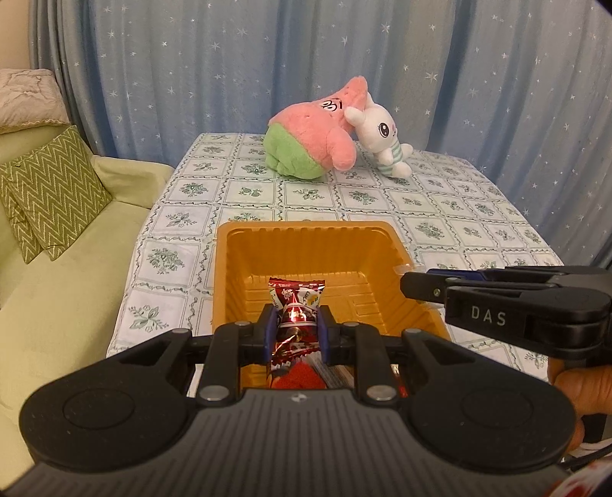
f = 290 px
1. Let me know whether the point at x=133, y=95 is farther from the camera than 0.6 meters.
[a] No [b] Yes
[b] Yes
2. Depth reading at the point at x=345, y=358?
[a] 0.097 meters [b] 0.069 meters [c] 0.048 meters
[a] 0.097 meters
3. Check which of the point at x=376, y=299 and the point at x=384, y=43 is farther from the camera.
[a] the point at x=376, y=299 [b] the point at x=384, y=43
[b] the point at x=384, y=43
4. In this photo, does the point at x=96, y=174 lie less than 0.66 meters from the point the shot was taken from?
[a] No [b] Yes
[a] No
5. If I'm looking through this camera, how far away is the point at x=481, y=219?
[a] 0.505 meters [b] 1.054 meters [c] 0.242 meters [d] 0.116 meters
[a] 0.505 meters
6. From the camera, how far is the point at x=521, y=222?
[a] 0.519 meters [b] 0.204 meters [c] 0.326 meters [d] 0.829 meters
[a] 0.519 meters
